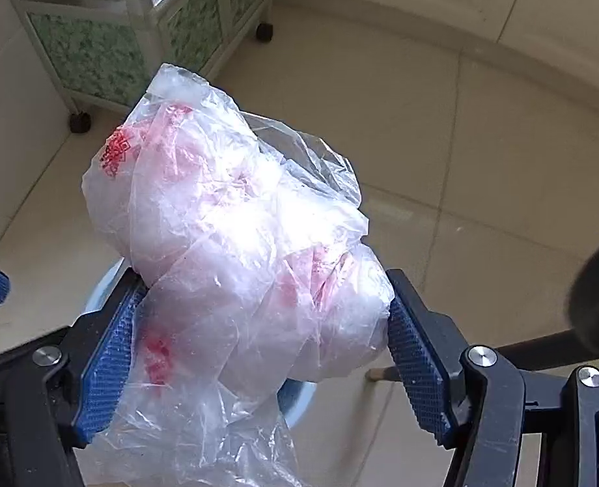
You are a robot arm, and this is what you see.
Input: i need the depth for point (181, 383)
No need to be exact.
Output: 116 millimetres
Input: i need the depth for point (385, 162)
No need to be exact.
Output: 821 millimetres
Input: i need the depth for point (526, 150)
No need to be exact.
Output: 849 millimetres
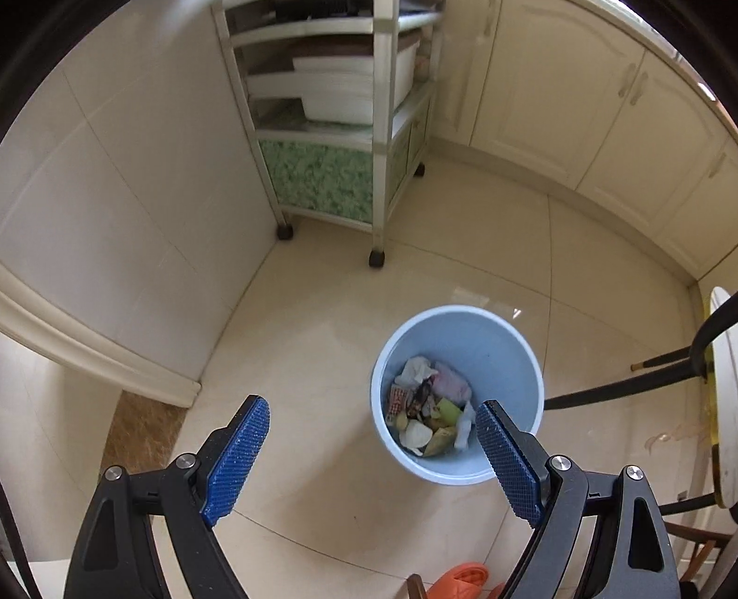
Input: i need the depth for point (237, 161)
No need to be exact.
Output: 596 millimetres
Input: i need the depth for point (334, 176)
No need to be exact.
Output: 668 millimetres
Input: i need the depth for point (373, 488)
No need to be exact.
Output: 562 millimetres
